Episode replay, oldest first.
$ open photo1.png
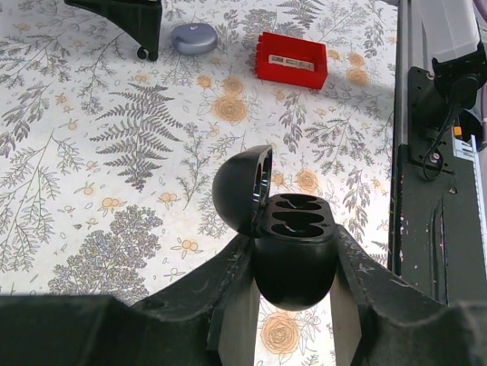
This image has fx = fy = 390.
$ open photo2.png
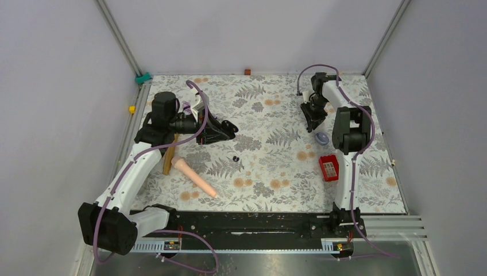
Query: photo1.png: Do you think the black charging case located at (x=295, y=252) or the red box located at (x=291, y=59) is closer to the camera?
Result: Looks like the black charging case.
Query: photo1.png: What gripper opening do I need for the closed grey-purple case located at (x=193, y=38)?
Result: 6.2 centimetres wide.
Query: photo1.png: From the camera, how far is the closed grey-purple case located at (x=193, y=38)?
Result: 53.4 centimetres, roughly.
